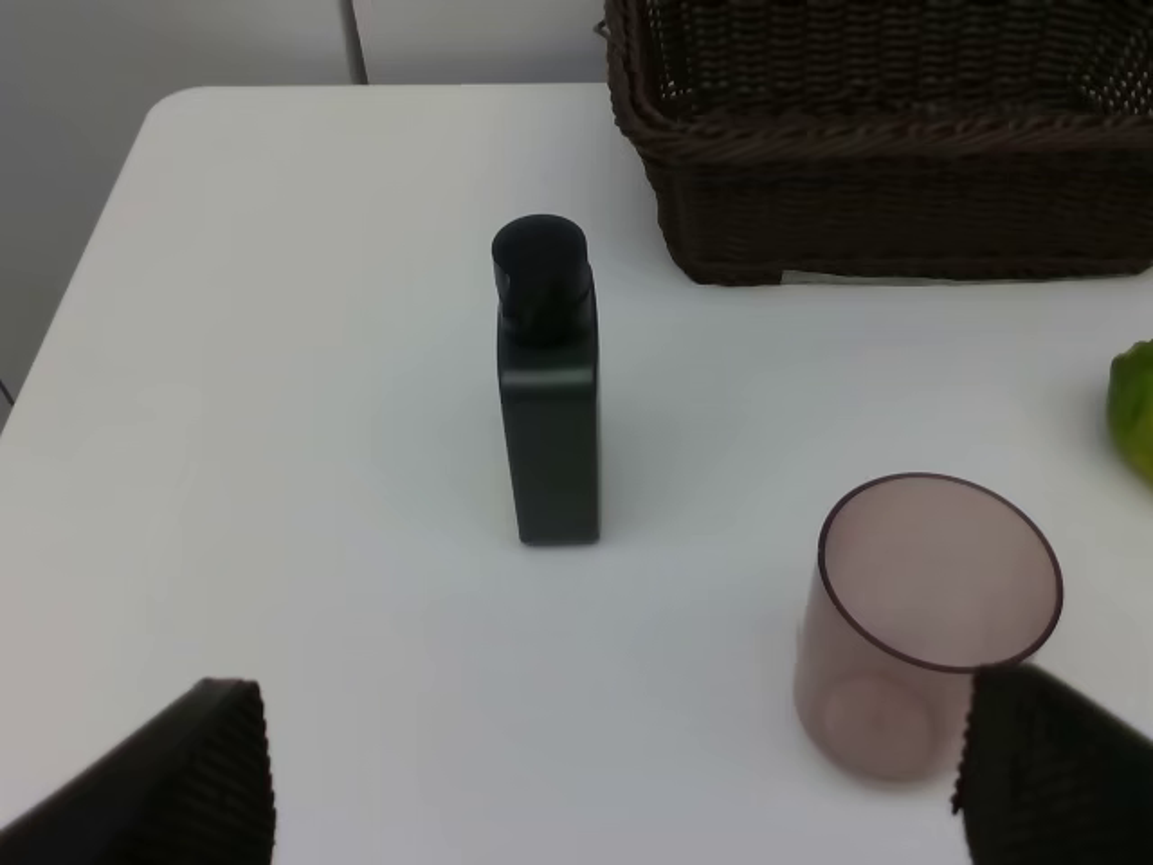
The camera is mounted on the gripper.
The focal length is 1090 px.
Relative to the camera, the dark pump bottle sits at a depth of 0.348 metres.
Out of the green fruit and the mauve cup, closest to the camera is the mauve cup.
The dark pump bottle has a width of 0.031 metres.
